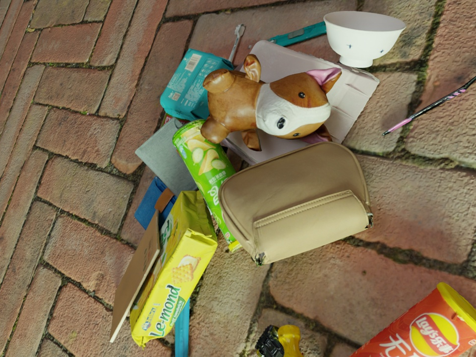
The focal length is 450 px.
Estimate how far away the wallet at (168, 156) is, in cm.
84.0
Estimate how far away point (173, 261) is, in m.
0.736
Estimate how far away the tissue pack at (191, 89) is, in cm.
83.4
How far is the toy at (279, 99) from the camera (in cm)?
67.2
